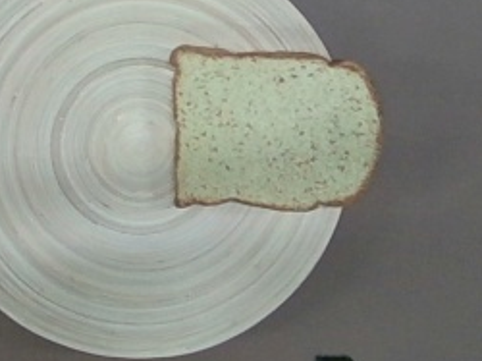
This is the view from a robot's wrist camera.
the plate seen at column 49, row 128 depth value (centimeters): 54.9
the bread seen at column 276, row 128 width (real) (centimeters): 13.9
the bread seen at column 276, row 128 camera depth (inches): 20.3
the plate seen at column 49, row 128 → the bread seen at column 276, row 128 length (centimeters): 16.4
